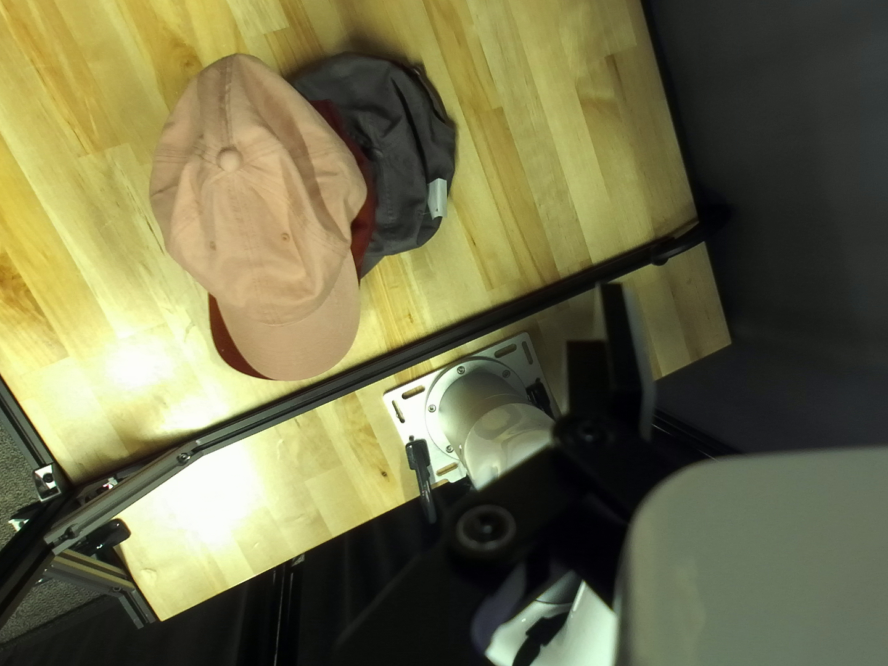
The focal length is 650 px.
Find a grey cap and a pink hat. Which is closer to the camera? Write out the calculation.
Grey cap: pixel (383, 98), depth ≈ 61.5 cm
Pink hat: pixel (256, 174), depth ≈ 52.2 cm
Compare the depths: 52.2 < 61.5
Answer: pink hat
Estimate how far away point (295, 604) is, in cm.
104.3
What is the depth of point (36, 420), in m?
0.620
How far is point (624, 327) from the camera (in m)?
0.122
